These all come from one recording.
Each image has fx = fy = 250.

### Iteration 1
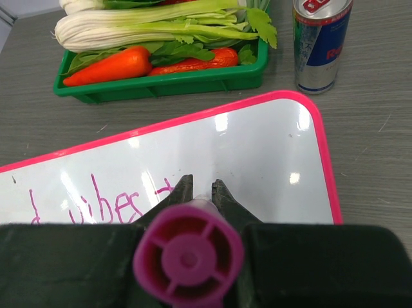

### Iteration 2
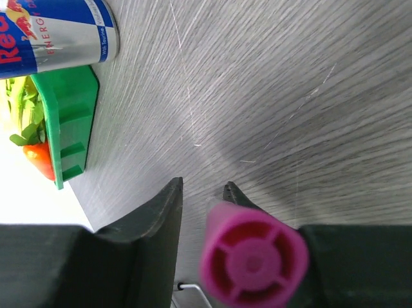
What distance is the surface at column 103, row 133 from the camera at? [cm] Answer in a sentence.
Along the camera's viewing axis, the surface at column 103, row 133 is 34.6 centimetres out.

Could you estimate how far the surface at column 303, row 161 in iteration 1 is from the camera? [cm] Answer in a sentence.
From where the picture was taken, the surface at column 303, row 161 in iteration 1 is about 16.0 centimetres away.

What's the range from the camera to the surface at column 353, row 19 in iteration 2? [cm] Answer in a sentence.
The picture puts the surface at column 353, row 19 in iteration 2 at a depth of 8.6 centimetres.

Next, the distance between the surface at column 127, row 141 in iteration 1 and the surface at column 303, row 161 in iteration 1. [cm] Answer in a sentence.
The surface at column 303, row 161 in iteration 1 lies at a distance from the surface at column 127, row 141 in iteration 1 of about 13.0 centimetres.

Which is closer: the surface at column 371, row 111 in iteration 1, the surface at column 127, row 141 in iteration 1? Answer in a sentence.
In the comparison between the surface at column 371, row 111 in iteration 1 and the surface at column 127, row 141 in iteration 1, the closer to the camera is the surface at column 127, row 141 in iteration 1.

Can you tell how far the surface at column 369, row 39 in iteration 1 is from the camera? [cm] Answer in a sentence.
Relative to the camera, the surface at column 369, row 39 in iteration 1 sits at a depth of 34.1 centimetres.

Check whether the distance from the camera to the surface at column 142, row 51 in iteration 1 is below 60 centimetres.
Yes

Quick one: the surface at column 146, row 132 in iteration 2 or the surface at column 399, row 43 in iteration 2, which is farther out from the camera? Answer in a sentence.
Comparing how far the surface at column 399, row 43 in iteration 2 and the surface at column 146, row 132 in iteration 2 are from the camera, the farther is the surface at column 146, row 132 in iteration 2.

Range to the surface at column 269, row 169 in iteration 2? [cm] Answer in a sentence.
In camera coordinates, the surface at column 269, row 169 in iteration 2 has a depth of 14.3 centimetres.

